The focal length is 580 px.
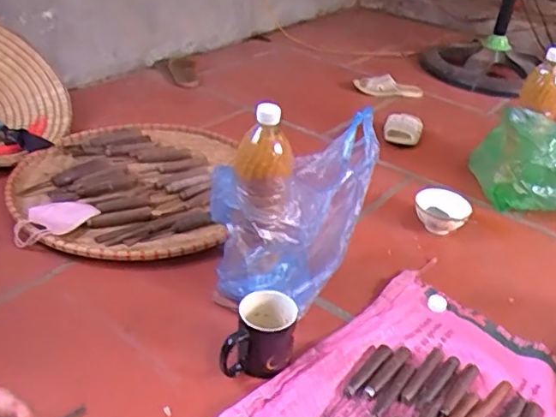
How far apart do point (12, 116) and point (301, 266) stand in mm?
783

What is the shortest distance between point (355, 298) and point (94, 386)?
0.462 m

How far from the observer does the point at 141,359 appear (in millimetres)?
806

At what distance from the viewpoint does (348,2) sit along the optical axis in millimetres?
2578

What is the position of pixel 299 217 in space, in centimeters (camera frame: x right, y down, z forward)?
(3.2, 1.3, 86.7)

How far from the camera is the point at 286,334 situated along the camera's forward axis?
786mm

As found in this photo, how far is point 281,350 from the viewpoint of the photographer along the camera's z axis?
79.0 cm

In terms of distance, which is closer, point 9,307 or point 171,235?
point 9,307

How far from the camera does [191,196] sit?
1.126 meters

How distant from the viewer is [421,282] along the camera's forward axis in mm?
1005

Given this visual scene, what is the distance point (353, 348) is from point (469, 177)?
75.0cm

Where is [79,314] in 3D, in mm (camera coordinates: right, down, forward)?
(-293, 157, 857)

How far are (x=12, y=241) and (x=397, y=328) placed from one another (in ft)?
2.092

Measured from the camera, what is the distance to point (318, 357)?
32.53 inches

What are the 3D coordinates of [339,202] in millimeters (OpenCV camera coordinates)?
(104, -10, 968)

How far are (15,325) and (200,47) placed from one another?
1.371 meters

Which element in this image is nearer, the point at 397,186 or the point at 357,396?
the point at 357,396

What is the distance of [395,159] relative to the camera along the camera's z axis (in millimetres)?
1365

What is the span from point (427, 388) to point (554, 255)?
19.86 inches

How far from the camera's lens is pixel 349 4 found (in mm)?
2585

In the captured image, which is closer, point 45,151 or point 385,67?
point 45,151

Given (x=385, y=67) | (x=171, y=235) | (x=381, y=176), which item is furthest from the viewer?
(x=385, y=67)

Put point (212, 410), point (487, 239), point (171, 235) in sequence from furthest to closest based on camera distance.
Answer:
1. point (487, 239)
2. point (171, 235)
3. point (212, 410)
